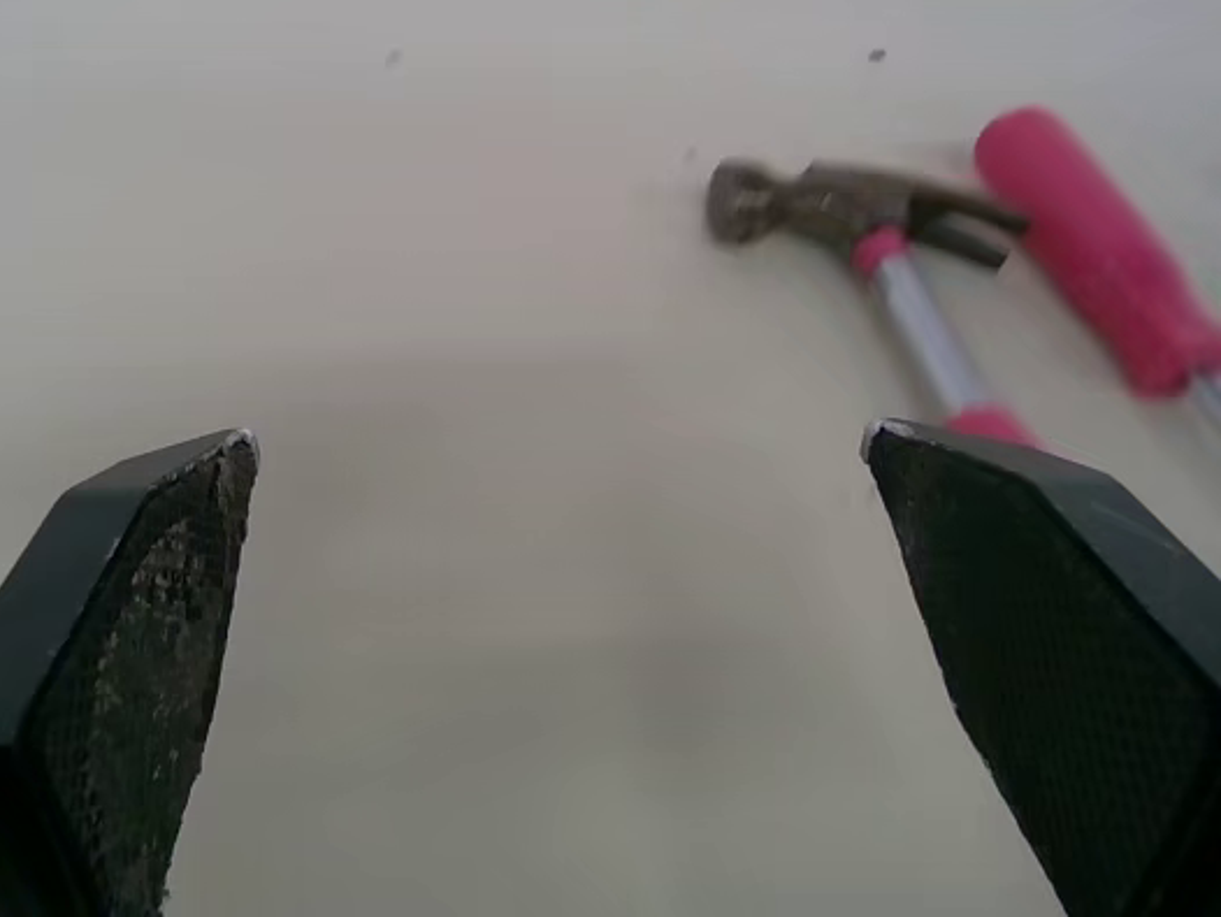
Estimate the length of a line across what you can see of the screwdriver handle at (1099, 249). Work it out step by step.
True size: about 2.3 cm
Edges: (1054, 284), (1140, 218)
Size in pixels = sqrt((1140 - 1054)^2 + (284 - 218)^2) = 108 px
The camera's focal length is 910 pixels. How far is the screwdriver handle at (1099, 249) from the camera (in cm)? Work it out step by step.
Depth = focal length * true size / size in pixels = 910 * 2.3 / 108 = 19.4 cm
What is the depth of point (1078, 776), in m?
0.068
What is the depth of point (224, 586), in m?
0.092
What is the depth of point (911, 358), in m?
0.182
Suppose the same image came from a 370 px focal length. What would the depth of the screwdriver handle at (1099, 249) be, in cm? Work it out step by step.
Depth = focal length * true size / size in pixels = 370 * 2.3 / 108 = 7.9 cm
